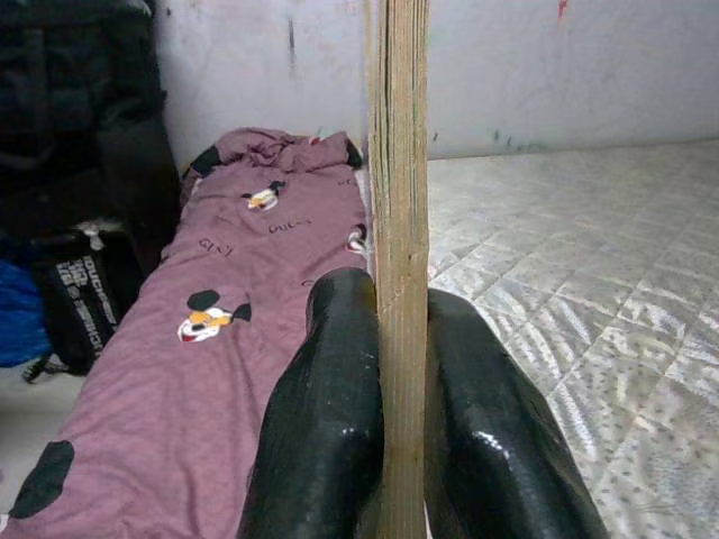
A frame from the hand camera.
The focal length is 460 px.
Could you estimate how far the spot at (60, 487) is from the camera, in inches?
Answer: 19.8
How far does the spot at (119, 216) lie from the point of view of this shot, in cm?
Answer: 108.4
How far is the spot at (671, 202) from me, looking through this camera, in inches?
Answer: 40.8
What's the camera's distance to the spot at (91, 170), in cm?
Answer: 101.0
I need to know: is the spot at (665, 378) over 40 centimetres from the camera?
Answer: Yes
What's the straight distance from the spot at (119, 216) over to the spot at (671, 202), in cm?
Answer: 128.8
